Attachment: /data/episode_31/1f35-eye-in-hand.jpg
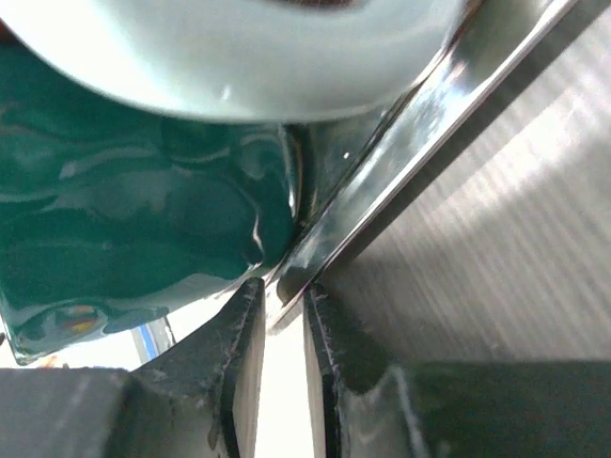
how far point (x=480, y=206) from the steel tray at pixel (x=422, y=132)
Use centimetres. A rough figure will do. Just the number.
2
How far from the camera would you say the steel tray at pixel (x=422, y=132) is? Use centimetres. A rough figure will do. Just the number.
10
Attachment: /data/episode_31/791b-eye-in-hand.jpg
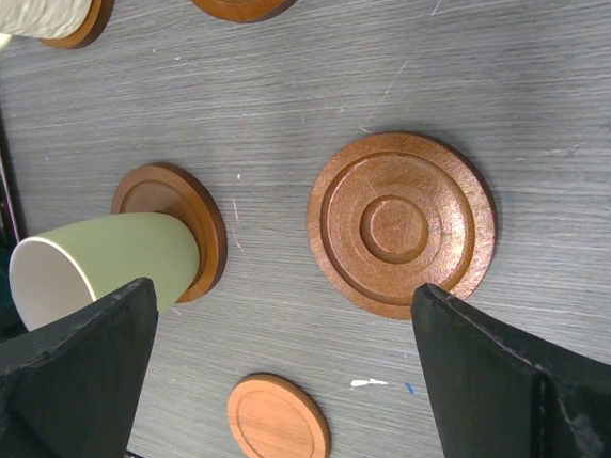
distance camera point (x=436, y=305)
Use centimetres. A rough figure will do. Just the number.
13
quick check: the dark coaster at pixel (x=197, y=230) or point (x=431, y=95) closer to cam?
point (x=431, y=95)
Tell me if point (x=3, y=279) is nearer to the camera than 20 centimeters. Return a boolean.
false
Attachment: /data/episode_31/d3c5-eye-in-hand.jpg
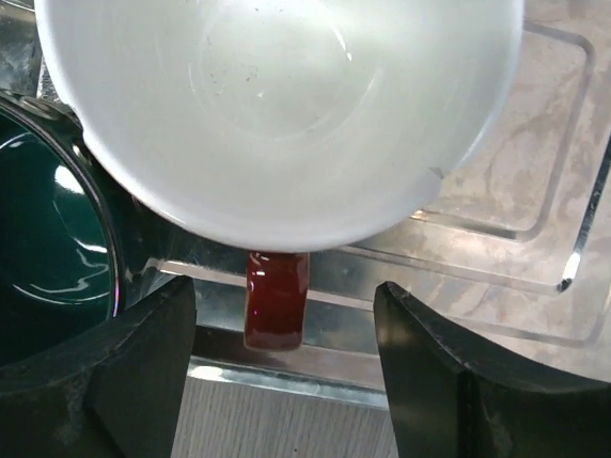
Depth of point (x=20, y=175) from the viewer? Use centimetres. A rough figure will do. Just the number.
17
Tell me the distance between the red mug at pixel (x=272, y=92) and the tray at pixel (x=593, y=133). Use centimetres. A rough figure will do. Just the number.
14
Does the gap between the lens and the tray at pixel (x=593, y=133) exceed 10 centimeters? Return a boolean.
true
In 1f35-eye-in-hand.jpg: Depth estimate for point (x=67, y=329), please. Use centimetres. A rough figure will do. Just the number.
11
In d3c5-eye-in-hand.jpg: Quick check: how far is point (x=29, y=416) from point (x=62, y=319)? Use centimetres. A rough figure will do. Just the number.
13
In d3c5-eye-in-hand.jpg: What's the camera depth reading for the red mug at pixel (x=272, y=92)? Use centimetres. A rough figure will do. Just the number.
19
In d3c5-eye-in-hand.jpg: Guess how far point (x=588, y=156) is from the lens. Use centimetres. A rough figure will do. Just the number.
20
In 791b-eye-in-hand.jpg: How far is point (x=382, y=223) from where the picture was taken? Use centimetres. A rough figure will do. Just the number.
27
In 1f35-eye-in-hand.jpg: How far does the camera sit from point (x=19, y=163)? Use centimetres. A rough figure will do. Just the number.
9
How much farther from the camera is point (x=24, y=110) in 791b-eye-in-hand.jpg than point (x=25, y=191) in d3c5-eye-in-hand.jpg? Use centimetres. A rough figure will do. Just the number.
23
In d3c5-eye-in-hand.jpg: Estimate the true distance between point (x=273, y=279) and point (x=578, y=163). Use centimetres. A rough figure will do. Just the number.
16
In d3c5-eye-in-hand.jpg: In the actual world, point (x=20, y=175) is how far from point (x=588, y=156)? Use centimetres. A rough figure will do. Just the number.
23
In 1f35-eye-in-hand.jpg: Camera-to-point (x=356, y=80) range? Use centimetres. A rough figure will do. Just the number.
6
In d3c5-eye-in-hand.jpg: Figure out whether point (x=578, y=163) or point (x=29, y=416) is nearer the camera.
point (x=29, y=416)
